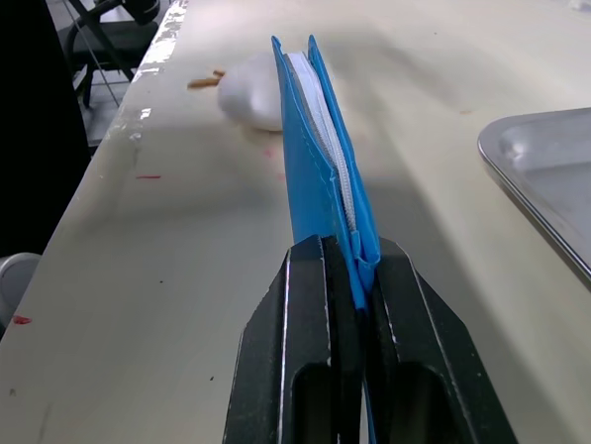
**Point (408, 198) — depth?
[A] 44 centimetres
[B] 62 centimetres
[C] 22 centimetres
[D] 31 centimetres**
C

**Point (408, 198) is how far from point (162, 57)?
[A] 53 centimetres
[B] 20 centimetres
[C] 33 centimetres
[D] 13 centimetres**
C

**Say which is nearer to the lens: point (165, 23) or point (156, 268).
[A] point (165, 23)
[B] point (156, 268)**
B

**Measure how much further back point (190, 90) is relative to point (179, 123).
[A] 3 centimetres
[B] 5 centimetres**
B

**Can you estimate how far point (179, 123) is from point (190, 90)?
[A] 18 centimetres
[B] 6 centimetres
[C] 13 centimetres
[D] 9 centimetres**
B

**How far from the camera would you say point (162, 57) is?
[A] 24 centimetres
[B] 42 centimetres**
B

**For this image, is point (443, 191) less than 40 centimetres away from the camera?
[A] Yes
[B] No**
A

